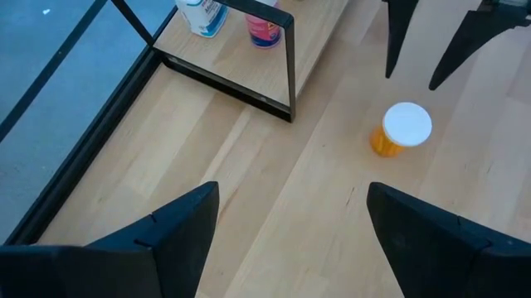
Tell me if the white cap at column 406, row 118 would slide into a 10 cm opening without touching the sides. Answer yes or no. Yes
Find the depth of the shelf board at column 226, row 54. ~32.8 cm
